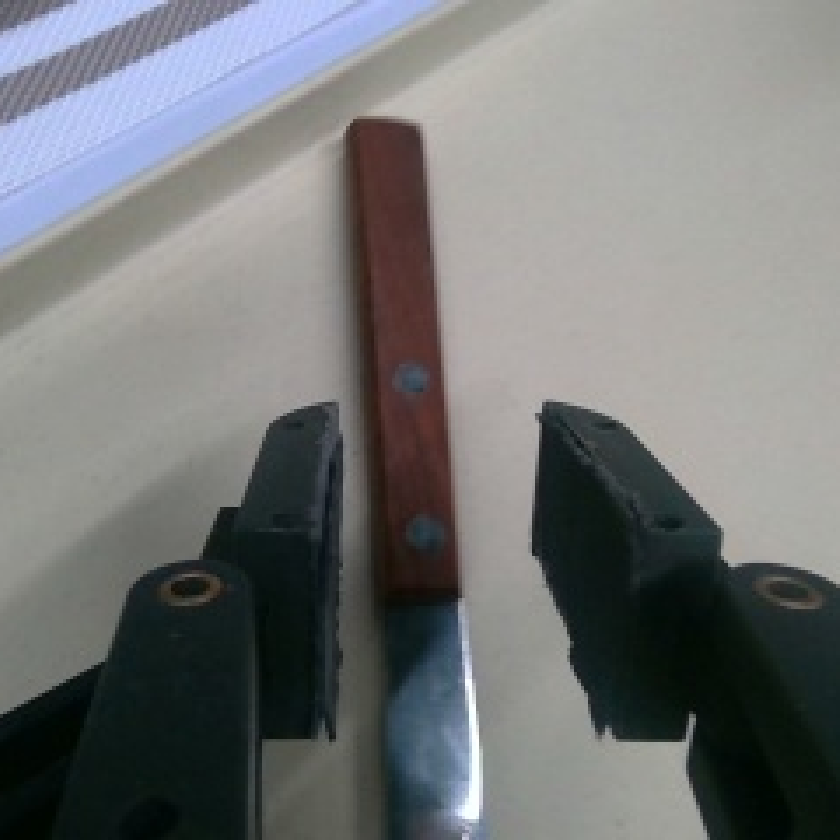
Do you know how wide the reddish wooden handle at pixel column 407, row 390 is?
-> 1.3 centimetres
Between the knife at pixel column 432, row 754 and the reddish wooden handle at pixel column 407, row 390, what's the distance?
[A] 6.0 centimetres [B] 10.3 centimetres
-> A
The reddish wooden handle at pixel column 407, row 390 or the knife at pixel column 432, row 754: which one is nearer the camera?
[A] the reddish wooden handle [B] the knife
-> B
